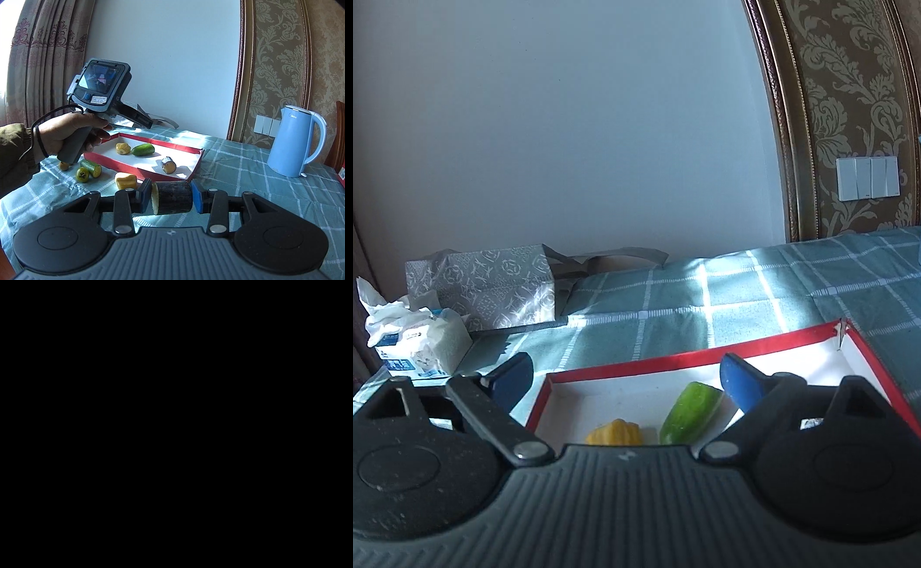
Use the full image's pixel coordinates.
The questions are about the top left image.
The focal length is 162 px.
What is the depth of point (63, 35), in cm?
78.1
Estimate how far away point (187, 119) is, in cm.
94.0
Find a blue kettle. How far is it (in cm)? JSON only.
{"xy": [295, 141], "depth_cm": 40.7}
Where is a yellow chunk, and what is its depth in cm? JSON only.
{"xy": [125, 180], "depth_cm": 32.5}
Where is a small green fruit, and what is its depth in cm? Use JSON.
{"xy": [82, 175], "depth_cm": 31.2}
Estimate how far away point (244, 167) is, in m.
0.478
